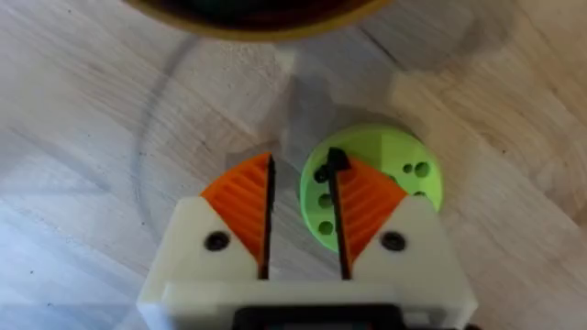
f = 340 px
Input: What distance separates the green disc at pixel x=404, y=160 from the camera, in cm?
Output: approx. 20.0 cm
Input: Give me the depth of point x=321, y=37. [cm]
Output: approx. 19.8 cm
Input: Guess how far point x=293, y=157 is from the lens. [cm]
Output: approx. 21.7 cm
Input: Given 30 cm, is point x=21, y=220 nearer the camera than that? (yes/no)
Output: yes
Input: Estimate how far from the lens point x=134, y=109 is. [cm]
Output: approx. 20.9 cm
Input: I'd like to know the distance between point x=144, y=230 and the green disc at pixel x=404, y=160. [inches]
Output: approx. 7.0 in
